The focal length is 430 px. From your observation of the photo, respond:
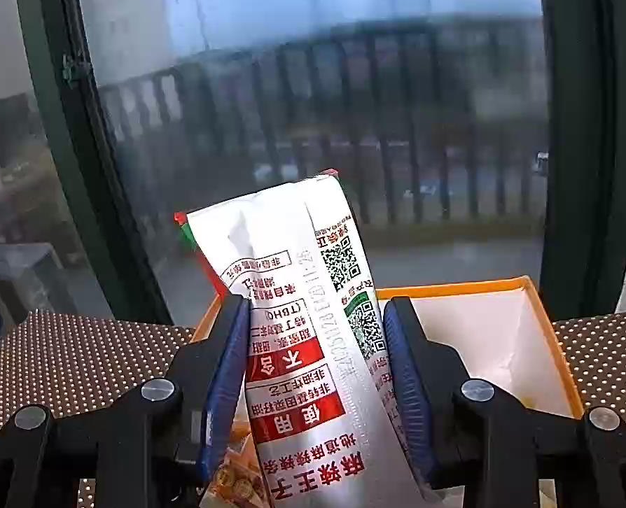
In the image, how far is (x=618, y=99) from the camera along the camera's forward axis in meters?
0.400

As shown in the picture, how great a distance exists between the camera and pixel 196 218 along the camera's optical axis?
0.439ft

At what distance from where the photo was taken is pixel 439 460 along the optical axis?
6.9cm

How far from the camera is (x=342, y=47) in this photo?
0.519 meters

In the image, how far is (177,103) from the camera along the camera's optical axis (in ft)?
1.991

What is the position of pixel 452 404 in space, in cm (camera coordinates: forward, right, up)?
(8.1, 2.8, -3.1)

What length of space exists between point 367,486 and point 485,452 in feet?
0.165

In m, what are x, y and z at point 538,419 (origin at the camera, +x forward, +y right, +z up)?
(0.076, 0.046, -0.036)

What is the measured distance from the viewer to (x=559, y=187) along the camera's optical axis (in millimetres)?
530

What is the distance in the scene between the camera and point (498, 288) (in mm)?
353

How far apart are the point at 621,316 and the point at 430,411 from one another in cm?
47.2

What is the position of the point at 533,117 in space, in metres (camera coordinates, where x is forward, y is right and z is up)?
(0.511, 0.303, 0.180)

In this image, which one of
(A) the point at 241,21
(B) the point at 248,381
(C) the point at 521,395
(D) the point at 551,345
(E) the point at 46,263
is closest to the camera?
(B) the point at 248,381

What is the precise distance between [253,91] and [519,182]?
1.336 feet

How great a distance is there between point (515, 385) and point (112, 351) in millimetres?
494

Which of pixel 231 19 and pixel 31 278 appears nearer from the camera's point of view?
pixel 231 19

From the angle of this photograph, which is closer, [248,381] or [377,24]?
[248,381]

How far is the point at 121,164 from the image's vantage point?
68.7 cm

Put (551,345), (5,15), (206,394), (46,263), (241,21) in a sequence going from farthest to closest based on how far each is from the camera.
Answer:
(46,263), (5,15), (241,21), (551,345), (206,394)

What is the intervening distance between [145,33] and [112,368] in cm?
48.8

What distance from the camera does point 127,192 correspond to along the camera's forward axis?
2.345 ft

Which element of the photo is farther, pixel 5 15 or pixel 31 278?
pixel 31 278

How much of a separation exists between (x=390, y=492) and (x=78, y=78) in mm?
718
